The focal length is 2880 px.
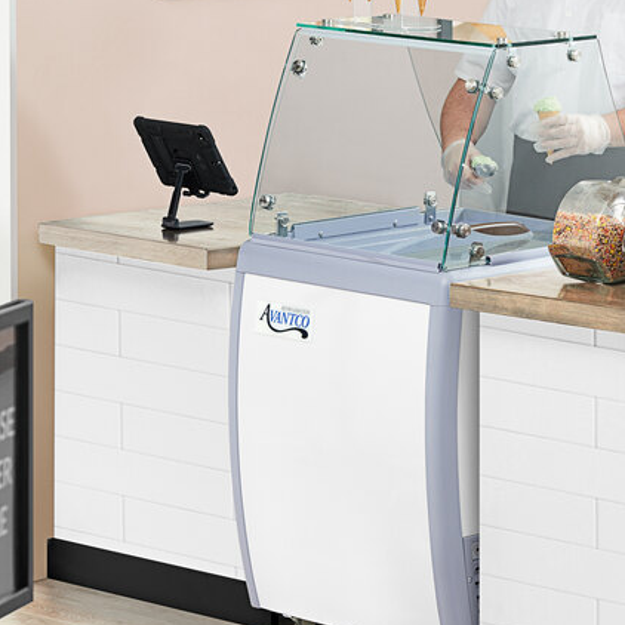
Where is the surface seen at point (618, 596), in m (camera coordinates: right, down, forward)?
(0.55, 0.51, 5.15)

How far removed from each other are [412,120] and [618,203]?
68 centimetres

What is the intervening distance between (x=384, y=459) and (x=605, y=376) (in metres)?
0.57

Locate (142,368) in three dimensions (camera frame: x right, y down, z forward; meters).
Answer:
(-0.37, 0.12, 6.29)

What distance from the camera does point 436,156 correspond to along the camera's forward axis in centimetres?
553

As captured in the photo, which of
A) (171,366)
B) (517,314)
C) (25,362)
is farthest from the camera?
(171,366)

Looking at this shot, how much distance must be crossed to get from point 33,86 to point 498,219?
1.36 m

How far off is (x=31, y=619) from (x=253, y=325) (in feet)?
3.05

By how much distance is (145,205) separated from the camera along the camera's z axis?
6750mm

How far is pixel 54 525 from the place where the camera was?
667cm

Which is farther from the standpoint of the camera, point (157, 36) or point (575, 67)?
point (157, 36)

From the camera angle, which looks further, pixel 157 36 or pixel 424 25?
pixel 157 36

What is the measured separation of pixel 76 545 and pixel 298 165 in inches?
52.3

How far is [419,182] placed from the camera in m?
5.57

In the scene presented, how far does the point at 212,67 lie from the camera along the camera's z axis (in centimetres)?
688

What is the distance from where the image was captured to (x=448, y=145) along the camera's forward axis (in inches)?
216

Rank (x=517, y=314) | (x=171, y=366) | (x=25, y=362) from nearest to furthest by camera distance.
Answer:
(x=25, y=362) < (x=517, y=314) < (x=171, y=366)

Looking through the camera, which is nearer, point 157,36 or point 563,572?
point 563,572

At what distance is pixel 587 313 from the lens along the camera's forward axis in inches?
194

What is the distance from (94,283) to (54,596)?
0.71 m

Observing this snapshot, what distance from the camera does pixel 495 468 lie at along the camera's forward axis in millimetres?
5352

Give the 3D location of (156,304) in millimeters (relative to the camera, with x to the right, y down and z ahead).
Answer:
(-336, -18, 6215)

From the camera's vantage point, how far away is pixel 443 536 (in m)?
5.42
